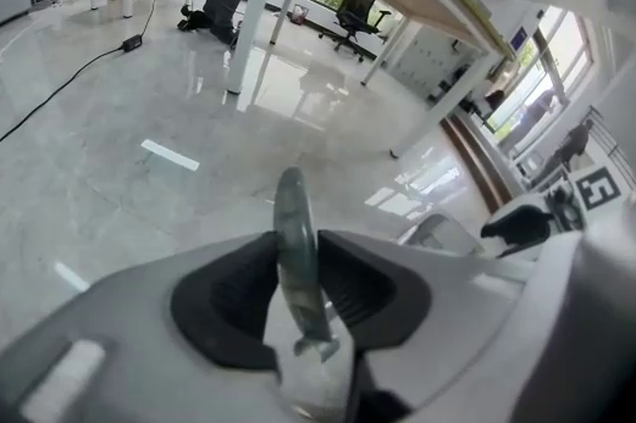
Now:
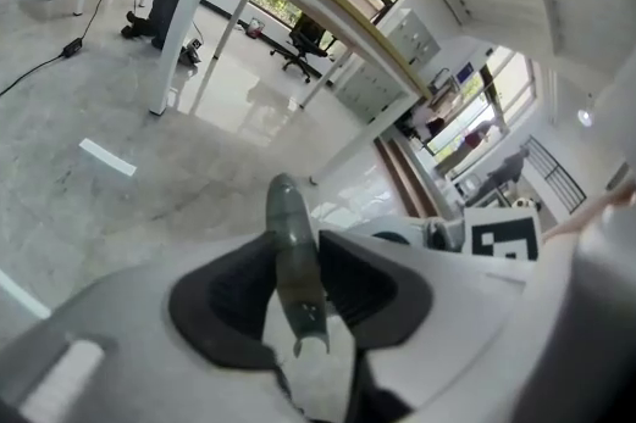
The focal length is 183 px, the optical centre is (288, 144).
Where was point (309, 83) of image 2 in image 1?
[363, 62]
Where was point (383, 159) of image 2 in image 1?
[449, 135]
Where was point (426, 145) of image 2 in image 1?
[486, 122]
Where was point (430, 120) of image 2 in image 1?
[489, 92]
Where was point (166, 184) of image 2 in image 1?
[260, 158]
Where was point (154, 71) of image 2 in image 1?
[220, 56]
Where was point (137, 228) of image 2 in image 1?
[237, 204]
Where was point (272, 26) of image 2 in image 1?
[316, 10]
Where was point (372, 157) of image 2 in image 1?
[438, 135]
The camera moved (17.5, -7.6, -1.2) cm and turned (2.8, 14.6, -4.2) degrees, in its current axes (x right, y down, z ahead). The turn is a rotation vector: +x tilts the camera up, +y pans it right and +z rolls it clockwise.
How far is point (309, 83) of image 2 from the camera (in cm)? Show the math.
Match in image 1: (363, 62)
Lens distortion: too large to triangulate
Estimated depth ≈ 252.6 cm
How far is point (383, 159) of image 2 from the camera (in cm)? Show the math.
Match in image 1: (449, 135)
Lens distortion: too large to triangulate
Estimated depth ≈ 221.1 cm
